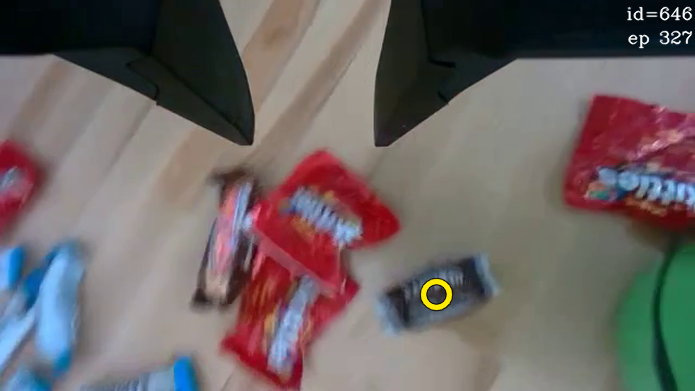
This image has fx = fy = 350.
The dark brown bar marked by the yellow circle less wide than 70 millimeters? Yes
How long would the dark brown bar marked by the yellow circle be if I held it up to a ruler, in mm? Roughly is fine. 68 millimeters
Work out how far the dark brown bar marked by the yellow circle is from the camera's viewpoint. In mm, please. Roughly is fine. 193 millimeters
